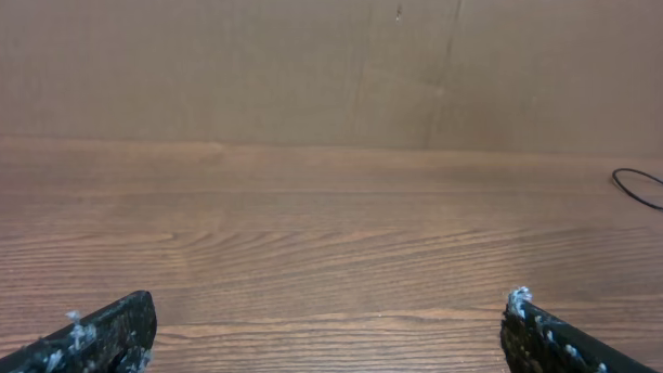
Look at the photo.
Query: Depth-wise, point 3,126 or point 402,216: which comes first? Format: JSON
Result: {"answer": "point 402,216"}
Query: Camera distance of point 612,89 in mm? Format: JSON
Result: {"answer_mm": 667}
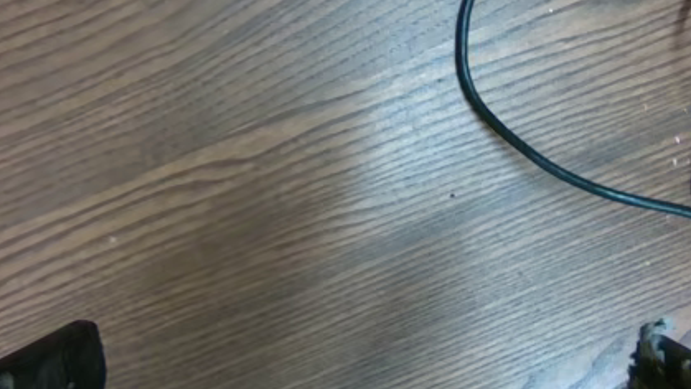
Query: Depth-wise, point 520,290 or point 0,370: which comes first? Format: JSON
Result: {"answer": "point 0,370"}
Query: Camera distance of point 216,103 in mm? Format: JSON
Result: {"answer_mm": 250}
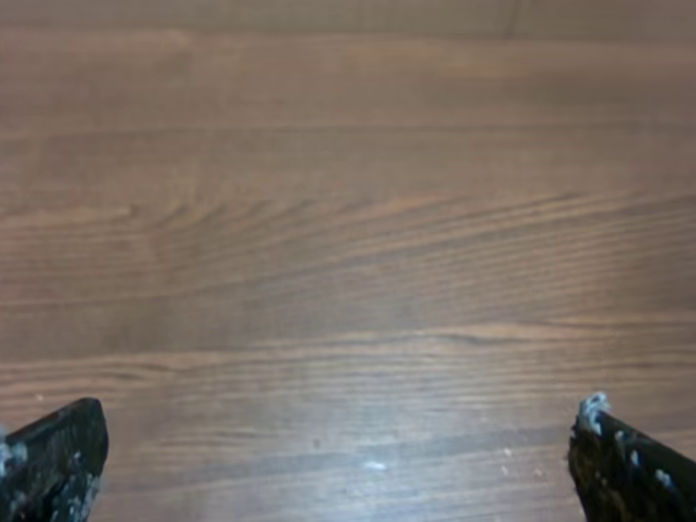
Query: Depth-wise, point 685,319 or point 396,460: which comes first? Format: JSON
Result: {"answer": "point 396,460"}
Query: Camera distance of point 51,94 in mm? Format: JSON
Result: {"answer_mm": 416}
